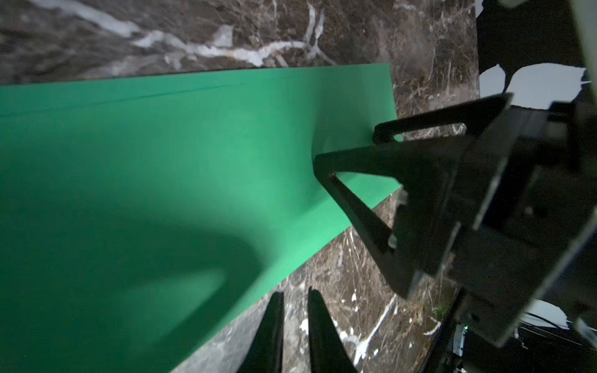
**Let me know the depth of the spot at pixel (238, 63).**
104 millimetres

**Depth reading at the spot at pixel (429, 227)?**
73 millimetres

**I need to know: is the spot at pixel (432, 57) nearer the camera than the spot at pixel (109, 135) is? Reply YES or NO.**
NO

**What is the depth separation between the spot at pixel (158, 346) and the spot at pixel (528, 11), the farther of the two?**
266 millimetres

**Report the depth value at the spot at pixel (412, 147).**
80 millimetres

